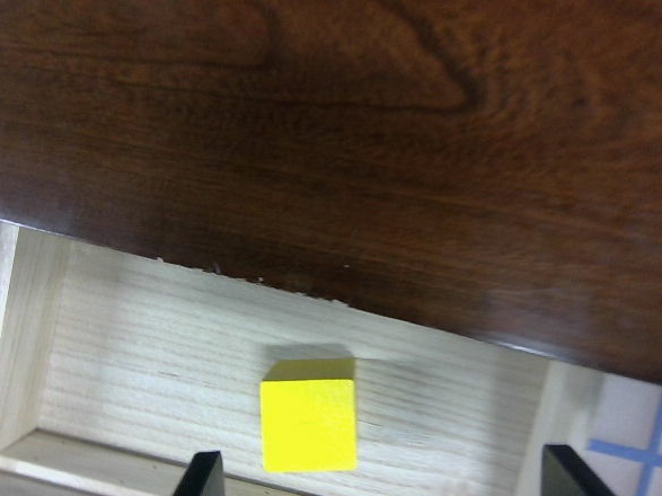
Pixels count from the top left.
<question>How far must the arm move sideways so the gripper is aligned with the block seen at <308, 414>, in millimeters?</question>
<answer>29 millimeters left</answer>
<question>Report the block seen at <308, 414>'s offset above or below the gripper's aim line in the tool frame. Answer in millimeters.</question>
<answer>29 millimeters down</answer>
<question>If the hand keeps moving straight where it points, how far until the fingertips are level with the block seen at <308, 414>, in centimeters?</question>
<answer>10.9 centimeters</answer>
